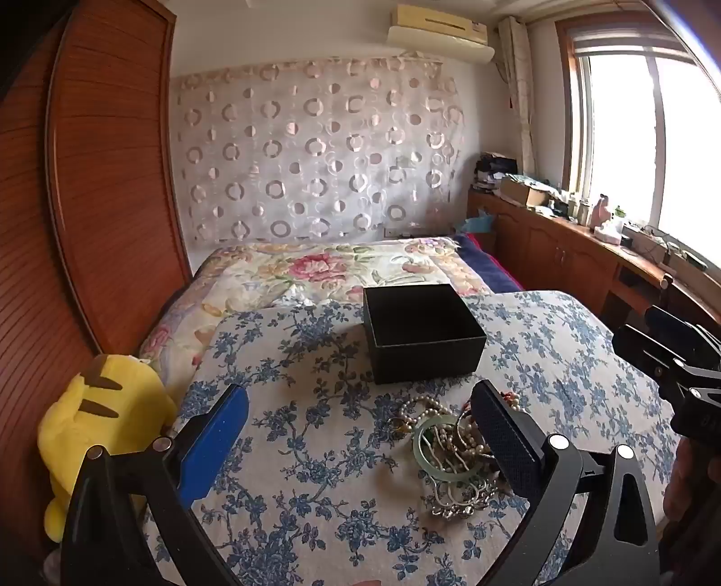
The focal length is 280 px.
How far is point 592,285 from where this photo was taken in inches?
42.20

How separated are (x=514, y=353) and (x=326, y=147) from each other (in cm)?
200.2

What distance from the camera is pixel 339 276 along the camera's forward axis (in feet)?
3.925

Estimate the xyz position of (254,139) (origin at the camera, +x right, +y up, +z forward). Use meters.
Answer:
(-0.790, 1.252, 1.686)

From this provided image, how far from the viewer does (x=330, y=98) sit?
1.622 metres

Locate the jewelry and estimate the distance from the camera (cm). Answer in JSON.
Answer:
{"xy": [451, 455], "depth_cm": 22.3}

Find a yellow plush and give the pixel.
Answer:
[104, 419]

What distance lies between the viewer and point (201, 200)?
1.837 meters

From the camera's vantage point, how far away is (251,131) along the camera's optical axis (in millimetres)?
1652

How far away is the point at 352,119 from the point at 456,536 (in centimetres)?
224.4

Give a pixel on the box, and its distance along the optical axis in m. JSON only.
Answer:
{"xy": [424, 334], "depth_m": 0.375}

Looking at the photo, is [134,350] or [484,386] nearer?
[484,386]

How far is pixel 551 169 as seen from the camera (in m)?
1.561

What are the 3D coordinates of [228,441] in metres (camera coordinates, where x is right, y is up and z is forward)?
(-0.048, -0.050, 0.085)

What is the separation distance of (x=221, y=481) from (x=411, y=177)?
2251 millimetres

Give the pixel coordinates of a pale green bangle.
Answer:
(428, 446)

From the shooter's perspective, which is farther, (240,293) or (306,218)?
(306,218)

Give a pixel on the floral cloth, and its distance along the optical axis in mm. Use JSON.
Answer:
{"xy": [293, 473], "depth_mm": 212}

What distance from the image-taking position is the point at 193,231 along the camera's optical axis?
194.4 cm

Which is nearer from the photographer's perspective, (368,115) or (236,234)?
(368,115)

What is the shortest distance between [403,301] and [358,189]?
188.5cm

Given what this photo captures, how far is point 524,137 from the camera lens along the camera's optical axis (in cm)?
159.5
